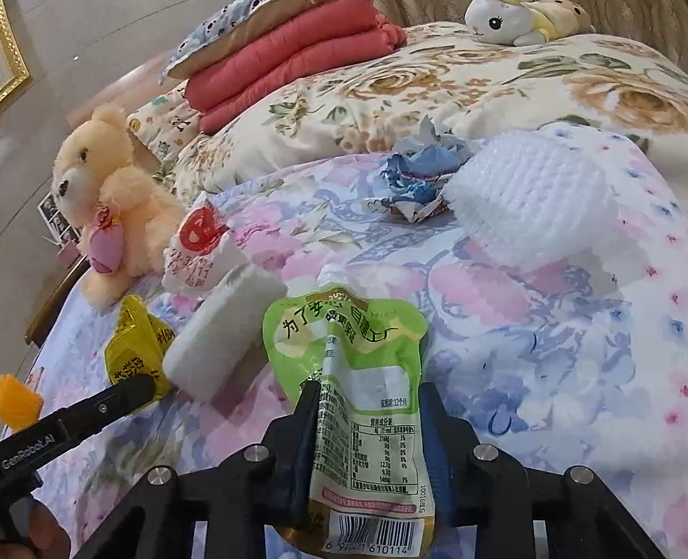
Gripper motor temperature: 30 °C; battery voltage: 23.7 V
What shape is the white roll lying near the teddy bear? It is roughly cylindrical.
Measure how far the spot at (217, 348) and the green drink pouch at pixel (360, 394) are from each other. Approx. 9.0 cm.
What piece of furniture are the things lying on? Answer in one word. Bed
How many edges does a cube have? Twelve edges
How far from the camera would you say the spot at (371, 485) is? Approx. 8.6 cm.
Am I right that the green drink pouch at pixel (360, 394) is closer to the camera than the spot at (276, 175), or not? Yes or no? Yes.
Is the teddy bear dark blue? No, the teddy bear is a light peach colour.
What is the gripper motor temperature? 30 °C
